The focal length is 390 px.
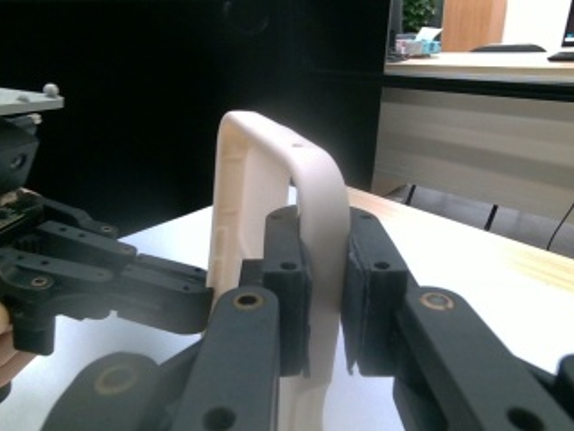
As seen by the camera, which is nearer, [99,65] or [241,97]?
[99,65]

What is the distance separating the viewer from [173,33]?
4.260 feet

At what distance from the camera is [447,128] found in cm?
150.4

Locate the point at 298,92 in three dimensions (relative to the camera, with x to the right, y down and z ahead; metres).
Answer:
(0.046, -0.483, 1.530)

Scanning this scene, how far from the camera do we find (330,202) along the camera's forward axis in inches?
3.51

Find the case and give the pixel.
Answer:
(280, 180)

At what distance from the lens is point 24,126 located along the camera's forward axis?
0.603 ft

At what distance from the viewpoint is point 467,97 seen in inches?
55.47

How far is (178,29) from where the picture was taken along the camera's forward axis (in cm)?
130.8

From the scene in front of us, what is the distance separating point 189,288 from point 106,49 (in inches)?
48.46

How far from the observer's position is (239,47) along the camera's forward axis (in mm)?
1488

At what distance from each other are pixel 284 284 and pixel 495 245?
0.460 m

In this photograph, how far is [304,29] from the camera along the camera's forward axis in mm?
1416

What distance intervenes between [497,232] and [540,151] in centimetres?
52.0

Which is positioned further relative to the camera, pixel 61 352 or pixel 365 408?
pixel 61 352

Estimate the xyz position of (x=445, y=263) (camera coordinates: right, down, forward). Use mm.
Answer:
(162, 49, 400)

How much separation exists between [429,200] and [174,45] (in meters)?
1.432
